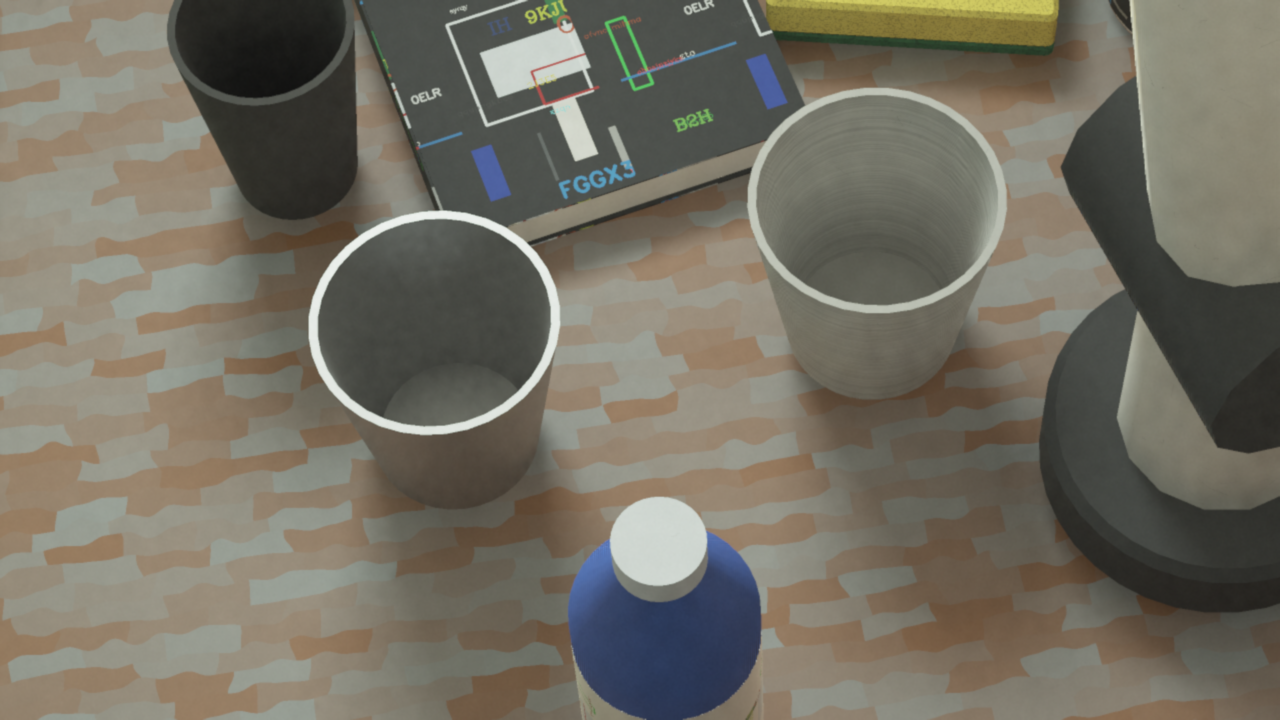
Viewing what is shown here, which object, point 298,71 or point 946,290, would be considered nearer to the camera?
point 946,290

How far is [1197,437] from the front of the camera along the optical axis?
1180 millimetres

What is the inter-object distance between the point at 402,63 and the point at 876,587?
0.917 feet

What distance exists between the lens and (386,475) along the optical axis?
127.3 cm

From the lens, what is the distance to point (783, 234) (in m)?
1.27

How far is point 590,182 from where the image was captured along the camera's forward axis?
1310mm

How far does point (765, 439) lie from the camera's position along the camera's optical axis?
4.205 feet

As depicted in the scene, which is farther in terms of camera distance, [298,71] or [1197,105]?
[298,71]

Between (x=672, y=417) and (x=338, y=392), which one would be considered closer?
(x=338, y=392)

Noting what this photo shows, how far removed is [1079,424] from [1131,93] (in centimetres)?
17.6

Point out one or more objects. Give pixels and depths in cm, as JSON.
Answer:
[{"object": "bottle", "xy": [666, 622], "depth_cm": 108.1}]

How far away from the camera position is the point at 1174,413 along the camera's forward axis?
1.17m

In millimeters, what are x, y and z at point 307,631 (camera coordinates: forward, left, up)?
(1254, 121, -99)

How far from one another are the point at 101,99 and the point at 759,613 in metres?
0.40

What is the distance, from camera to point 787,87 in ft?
4.35

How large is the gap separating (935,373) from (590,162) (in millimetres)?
154

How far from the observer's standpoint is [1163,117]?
998 millimetres

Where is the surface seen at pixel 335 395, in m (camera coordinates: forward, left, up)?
(1.194, 0.106, -0.012)
